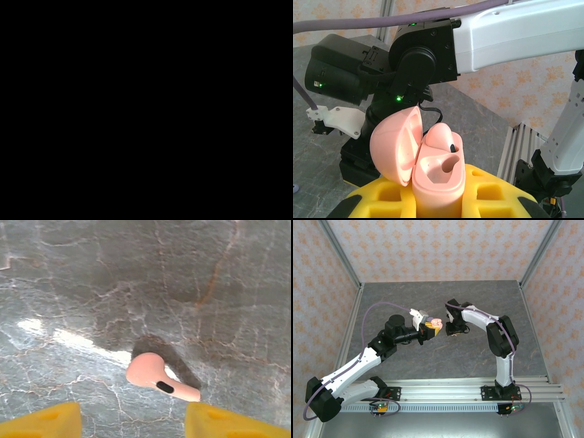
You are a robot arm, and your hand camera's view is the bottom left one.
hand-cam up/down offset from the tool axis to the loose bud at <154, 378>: Up: 0.4 cm
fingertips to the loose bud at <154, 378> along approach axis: 1.4 cm
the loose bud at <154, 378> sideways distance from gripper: Right: 0.8 cm
